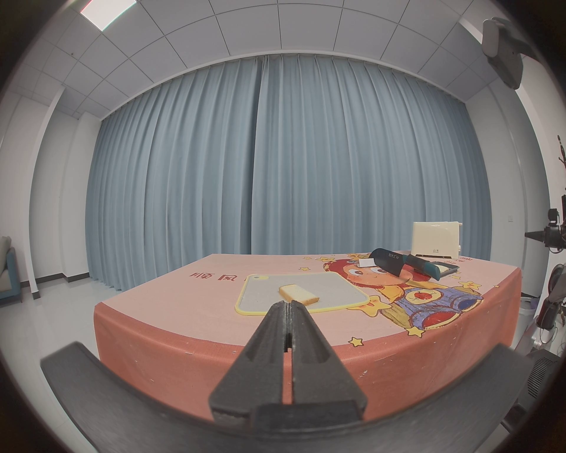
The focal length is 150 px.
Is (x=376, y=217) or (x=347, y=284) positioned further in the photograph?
(x=376, y=217)

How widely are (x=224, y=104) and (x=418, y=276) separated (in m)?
1.907

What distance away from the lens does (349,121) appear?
1172 mm

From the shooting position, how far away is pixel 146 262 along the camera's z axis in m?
1.309

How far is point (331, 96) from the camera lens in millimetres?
1196

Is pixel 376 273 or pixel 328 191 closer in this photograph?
pixel 376 273

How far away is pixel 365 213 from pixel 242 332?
1.279m

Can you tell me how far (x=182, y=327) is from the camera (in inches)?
7.16

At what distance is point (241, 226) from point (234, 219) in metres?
0.090

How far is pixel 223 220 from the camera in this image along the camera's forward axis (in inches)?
48.58

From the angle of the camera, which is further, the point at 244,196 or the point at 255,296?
the point at 244,196

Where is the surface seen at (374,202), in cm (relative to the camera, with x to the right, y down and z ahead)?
(76.1, -20.2, 116.1)

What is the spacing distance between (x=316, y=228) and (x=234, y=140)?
1043 mm

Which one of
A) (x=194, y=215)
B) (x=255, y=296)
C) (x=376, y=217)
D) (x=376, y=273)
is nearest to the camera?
(x=255, y=296)

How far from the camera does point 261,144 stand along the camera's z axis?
119.5cm

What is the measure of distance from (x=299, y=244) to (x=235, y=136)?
1.096 m

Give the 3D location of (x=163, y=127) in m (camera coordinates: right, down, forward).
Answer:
(-1.337, -1.118, 1.269)

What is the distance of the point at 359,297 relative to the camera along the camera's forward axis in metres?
0.276

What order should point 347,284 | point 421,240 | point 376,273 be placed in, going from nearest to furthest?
point 347,284 → point 376,273 → point 421,240

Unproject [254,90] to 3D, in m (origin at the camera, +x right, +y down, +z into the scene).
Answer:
(-0.279, -1.356, 1.213)

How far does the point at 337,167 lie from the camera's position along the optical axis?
3.905ft

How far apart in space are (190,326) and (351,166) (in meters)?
1.382

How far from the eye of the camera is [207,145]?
4.037 ft
